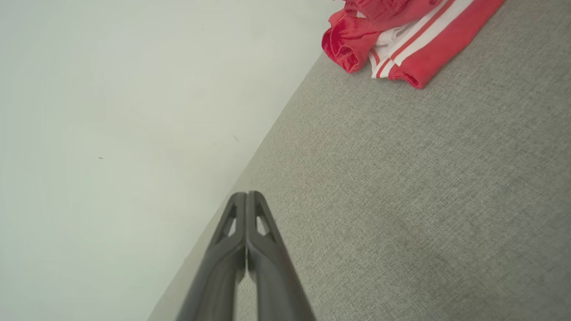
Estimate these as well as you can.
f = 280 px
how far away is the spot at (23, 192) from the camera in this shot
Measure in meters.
Estimated at 0.580 m.
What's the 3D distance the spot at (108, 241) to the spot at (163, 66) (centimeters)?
approx 47.1 cm
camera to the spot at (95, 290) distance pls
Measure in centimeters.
The spot at (95, 290) sits about 72.1 cm away.
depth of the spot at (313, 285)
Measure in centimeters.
About 21.6 cm from the camera.
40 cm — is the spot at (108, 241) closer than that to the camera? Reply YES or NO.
NO
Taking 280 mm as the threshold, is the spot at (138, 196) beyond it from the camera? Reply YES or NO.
YES
